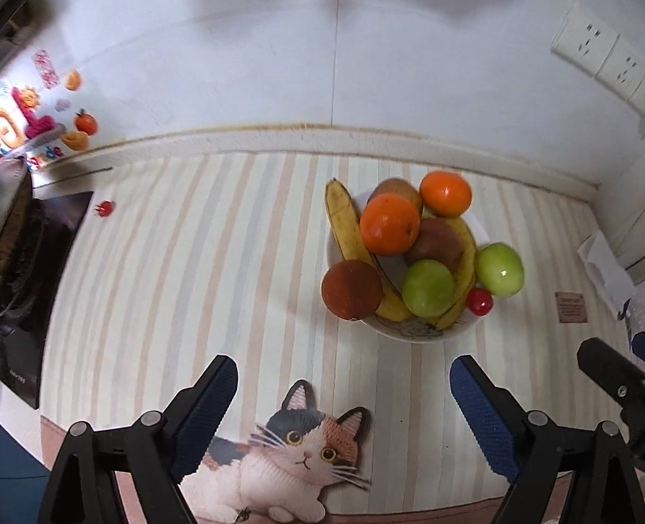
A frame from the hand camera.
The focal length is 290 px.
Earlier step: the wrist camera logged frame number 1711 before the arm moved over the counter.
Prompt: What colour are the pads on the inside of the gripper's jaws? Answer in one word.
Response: Blue

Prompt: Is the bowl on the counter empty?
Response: No, it holds fruit.

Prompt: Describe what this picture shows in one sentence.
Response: A robot gripper's two jaws reach over a striped counter with a bowl of mixed fruit, a cartoon cat picture near the front edge and a black stove on the left.

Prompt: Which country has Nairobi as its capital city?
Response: Kenya

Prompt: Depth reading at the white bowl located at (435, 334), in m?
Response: Around 0.278 meters.

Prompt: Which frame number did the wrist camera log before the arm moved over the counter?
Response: Frame 1711

